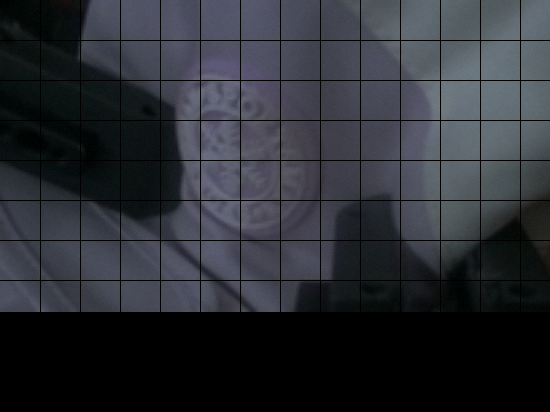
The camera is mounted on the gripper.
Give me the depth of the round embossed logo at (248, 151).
About 3.9 in
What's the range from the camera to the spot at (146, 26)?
About 4.5 in
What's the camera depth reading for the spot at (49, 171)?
About 4.2 in
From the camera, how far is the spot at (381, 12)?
About 3.4 in
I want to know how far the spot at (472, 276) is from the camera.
About 3.1 in
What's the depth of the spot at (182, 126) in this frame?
About 4.2 in
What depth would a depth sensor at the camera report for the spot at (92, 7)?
About 4.8 in
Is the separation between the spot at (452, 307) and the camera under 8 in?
Yes
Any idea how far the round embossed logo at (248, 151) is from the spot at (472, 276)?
About 1.6 in
